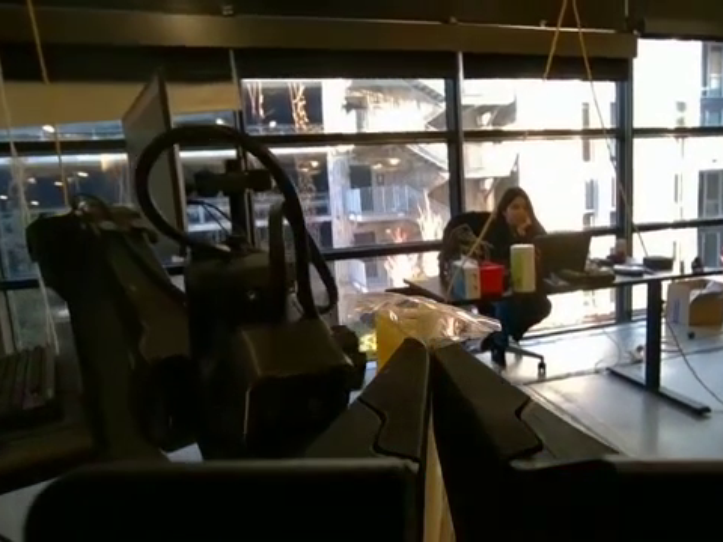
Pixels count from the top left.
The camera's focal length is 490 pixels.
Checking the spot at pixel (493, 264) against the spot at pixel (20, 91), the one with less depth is the spot at pixel (493, 264).
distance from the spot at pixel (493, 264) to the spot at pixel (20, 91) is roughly 2.91 m
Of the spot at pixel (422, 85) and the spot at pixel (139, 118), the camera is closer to the spot at pixel (139, 118).
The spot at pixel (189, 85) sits 3.19 m from the camera.
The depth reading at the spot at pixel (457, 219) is 3.20 m.
